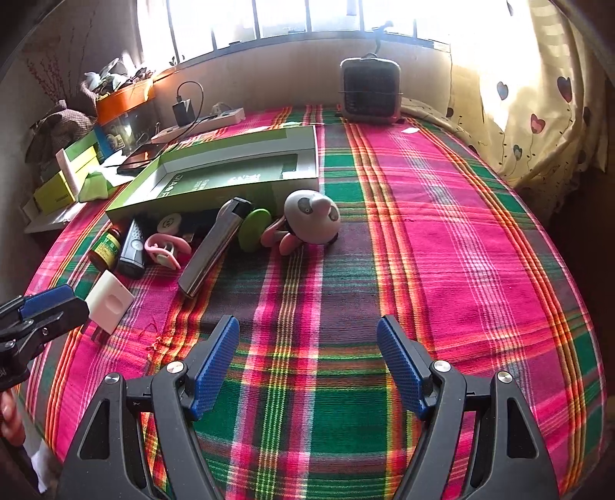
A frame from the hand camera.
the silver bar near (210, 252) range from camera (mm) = 154
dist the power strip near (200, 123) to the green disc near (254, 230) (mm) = 478
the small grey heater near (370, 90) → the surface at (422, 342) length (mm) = 417
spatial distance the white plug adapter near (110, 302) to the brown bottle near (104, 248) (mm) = 73
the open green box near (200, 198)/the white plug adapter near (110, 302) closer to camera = white plug adapter
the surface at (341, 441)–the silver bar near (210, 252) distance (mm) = 141
